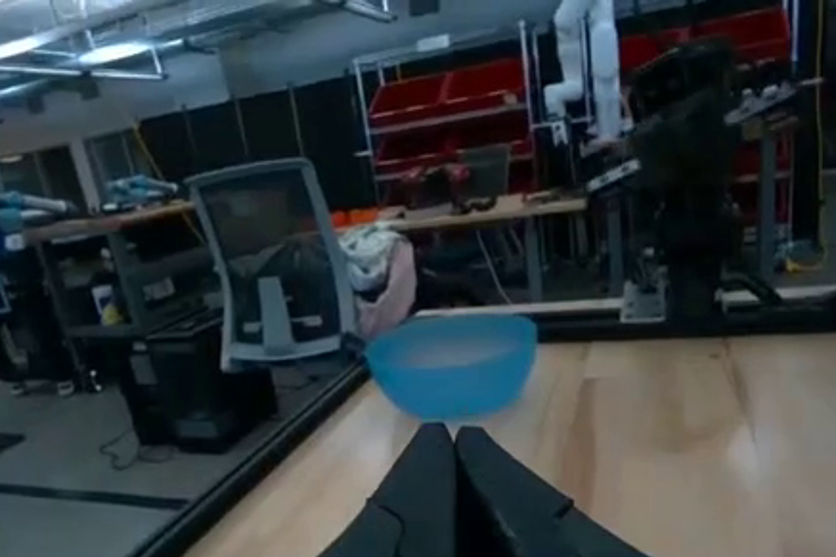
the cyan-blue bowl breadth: 15.0 centimetres
